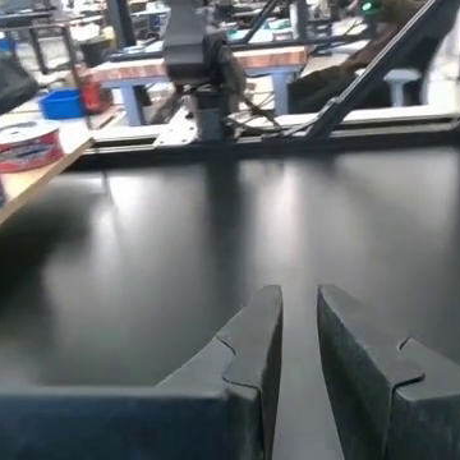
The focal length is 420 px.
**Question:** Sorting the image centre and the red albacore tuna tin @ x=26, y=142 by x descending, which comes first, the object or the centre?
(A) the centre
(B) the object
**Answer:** (A)

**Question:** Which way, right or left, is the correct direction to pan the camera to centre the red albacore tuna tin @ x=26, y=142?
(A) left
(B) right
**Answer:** (A)

